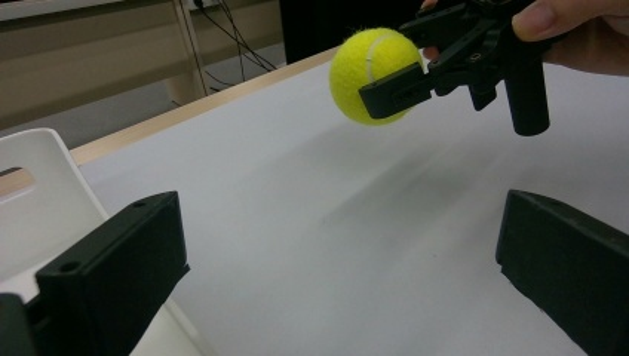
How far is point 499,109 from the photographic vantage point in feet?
1.367

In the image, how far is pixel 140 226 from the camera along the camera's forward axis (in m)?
0.069

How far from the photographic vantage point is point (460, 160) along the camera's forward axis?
0.332m

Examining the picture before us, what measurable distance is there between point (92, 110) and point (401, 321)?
82.90 inches

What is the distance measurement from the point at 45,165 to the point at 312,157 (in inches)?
8.97

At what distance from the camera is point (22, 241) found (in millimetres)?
247

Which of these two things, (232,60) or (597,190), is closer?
(597,190)

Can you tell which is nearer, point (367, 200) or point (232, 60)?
point (367, 200)

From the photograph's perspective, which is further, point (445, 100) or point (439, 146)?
point (445, 100)

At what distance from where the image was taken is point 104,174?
345mm

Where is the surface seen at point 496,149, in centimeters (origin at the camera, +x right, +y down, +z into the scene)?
(19.6, -3.2, 34.7)

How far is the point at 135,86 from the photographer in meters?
1.504

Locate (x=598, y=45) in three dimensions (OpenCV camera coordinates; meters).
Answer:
(0.186, -0.087, 0.209)

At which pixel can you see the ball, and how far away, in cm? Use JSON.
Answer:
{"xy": [371, 73], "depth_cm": 20.7}

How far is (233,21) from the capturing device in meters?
1.694

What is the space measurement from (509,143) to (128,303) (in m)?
0.390

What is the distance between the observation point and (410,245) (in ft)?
0.815

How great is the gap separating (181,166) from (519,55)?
0.315 metres
